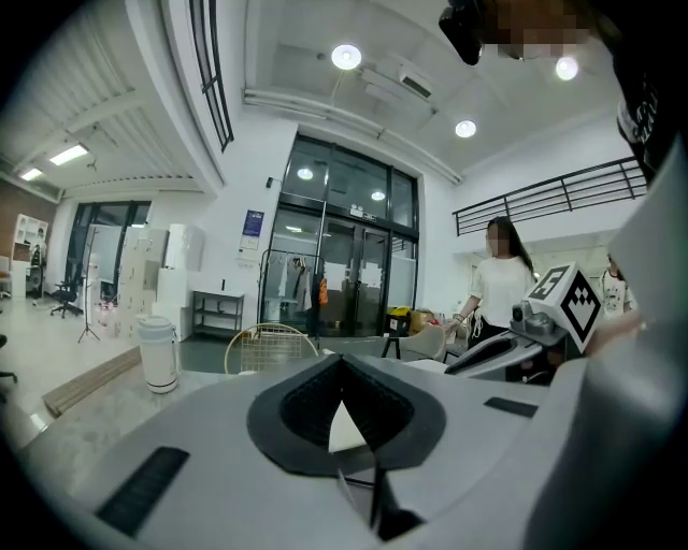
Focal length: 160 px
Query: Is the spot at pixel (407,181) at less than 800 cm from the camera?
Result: yes
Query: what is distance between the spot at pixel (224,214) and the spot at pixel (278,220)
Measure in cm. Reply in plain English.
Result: I get 99 cm.
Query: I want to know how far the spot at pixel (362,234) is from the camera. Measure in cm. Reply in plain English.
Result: 348 cm or so.
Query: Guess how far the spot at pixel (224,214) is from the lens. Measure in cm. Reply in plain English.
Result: 226 cm or so.
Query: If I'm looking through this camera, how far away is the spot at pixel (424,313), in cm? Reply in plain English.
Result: 330 cm from the camera.
